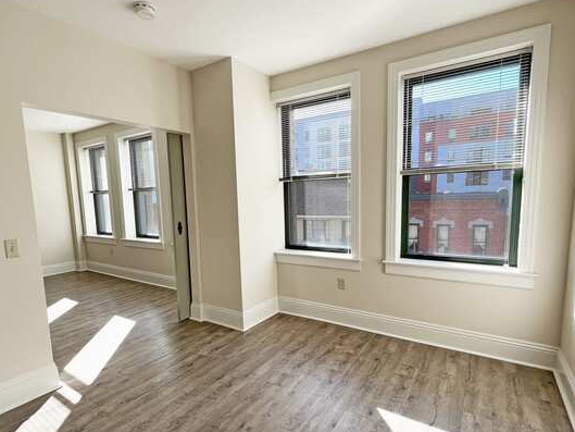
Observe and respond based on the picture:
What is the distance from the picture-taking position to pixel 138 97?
106 inches

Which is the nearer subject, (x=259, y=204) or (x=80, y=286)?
(x=259, y=204)

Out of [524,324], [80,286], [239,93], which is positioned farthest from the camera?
[80,286]

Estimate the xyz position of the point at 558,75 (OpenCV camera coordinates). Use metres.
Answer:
(1.87, -0.98, 2.30)

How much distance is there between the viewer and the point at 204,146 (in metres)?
3.17

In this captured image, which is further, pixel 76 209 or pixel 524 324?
pixel 76 209

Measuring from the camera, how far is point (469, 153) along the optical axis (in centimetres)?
271

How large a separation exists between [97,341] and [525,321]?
3.78 meters

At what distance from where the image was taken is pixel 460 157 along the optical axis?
2741 mm

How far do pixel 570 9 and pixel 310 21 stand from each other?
175cm

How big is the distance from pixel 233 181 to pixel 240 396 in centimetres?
187

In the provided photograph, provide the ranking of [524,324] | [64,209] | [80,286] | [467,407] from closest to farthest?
[467,407] < [524,324] < [80,286] < [64,209]

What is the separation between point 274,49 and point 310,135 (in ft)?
3.19

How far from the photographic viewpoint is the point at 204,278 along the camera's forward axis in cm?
338

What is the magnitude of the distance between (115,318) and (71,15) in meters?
3.04

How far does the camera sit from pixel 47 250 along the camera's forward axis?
213 inches

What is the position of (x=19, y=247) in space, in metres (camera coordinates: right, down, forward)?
(-1.86, 0.22, 1.97)

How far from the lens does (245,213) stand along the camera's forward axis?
316cm

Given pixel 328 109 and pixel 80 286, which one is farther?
pixel 80 286

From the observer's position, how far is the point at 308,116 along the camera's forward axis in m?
3.44

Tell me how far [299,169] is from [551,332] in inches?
100.0

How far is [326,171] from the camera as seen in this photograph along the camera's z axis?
3.37 meters

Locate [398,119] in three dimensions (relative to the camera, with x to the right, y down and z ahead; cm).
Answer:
(99, -88, 287)
